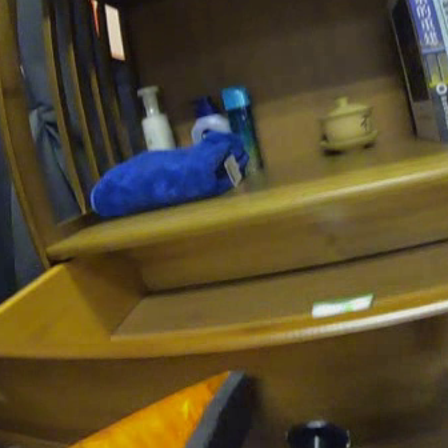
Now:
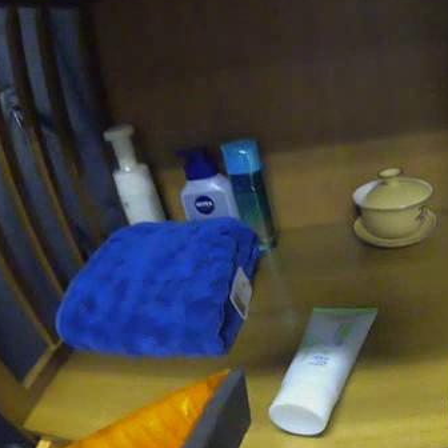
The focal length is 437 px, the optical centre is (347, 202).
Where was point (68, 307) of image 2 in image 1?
[104, 180]
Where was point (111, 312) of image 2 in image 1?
[135, 178]
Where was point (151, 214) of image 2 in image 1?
[166, 144]
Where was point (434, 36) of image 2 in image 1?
[365, 13]
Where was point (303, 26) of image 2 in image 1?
[275, 14]
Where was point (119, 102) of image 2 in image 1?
[148, 75]
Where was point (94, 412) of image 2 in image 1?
[110, 231]
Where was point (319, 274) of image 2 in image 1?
[292, 166]
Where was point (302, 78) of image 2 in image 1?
[276, 48]
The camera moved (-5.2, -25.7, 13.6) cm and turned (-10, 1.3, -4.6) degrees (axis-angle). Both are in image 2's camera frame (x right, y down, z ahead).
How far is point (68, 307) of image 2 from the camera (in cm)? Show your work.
Same point in image 1: (104, 180)
Lens distortion: too large to triangulate
Depth by eye ≈ 33.6 cm
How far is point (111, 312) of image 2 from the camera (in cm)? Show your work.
Same point in image 1: (135, 178)
Lens distortion: too large to triangulate
Depth by eye ≈ 33.6 cm
